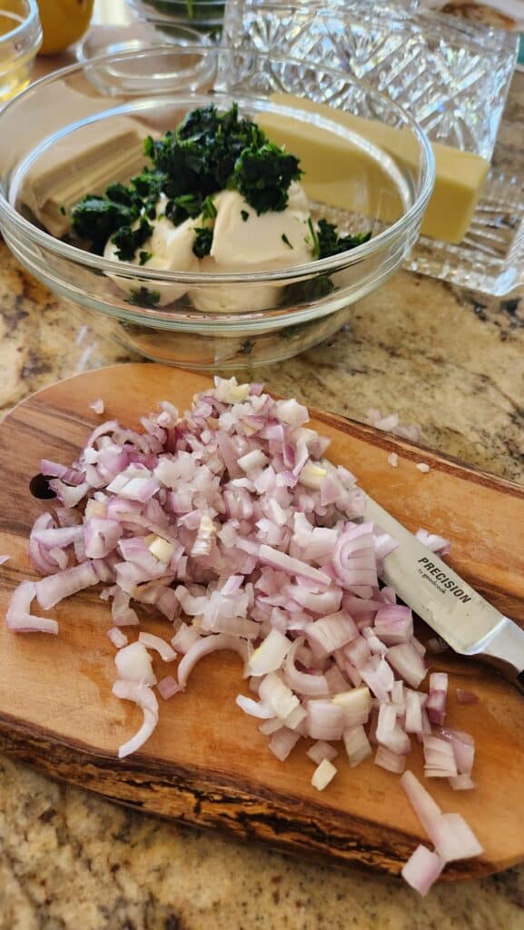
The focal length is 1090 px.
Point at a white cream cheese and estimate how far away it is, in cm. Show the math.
Pixel: (227, 251)
Edges: (112, 275), (309, 232)
Size in the image = √((309 - 112)² + (275 - 232)²) = 202 px
Real size ≈ 7.7 cm
Distance from the camera = focal length · real size / size in the image = 1090 · 7.7 / 202 = 41.5 cm
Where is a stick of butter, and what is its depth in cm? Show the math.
Pixel: (367, 177)
Edges: (257, 119), (475, 206)
Size in the image = √((475 - 257)² + (206 - 119)²) = 235 px
Real size ≈ 10.5 cm
Distance from the camera = focal length · real size / size in the image = 1090 · 10.5 / 235 = 48.7 cm
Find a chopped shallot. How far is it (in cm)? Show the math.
Pixel: (147, 709)
Edges: (137, 682), (138, 748)
Size in the image = √((138 - 137)² + (748 - 682)²) = 66 px
Real size ≈ 2.0 cm
Distance from the camera = focal length · real size / size in the image = 1090 · 2.0 / 66 = 33.0 cm
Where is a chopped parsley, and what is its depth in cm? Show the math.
Pixel: (196, 184)
Edges: (74, 206), (370, 234)
Size in the image = √((370 - 74)² + (234 - 206)²) = 297 px
Real size ≈ 11.7 cm
Distance from the camera = focal length · real size / size in the image = 1090 · 11.7 / 297 = 42.9 cm
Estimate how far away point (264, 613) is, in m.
0.346
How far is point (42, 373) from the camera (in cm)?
44.1
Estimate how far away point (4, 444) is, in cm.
38.6
